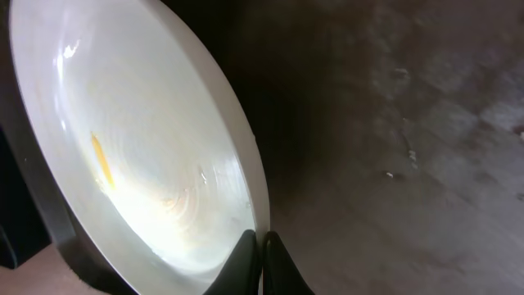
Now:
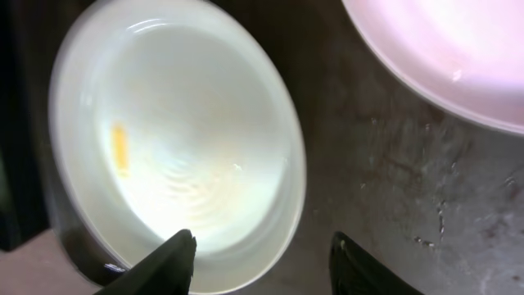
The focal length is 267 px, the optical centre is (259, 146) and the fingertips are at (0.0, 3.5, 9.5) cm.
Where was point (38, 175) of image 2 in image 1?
[27, 193]
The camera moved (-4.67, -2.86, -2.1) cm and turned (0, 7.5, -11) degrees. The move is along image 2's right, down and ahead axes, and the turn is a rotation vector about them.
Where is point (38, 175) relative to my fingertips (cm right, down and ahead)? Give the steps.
In image 1: (27, 193)
Lens distortion: small
With the camera's turn undone = (27, 193) rotated by (0, -7.5, 11) degrees = (-48, 144)
Shift in x = -48 − 38 = -86 px
Pixels from centre = -48 − 259 = -307 px
Depth = (focal length × move right − pixels from centre × move ahead) / shift = (267 × (-4.67) − (-307) × (-2.1)) / (-86) = (-1246.89 − 644.7) / (-86) = -1891.59 / (-86) = 22.0 cm
Right of the camera ≈ -18.5 cm
Down from the camera ≈ 2.5 cm
From the fingertips = (right, down, depth) − fingertips = (-18.5, 2.5, 22.0) − (0.0, 3.5, 9.5) = (-18.5, -1.0, 12.5) cm
Between the fingers? no
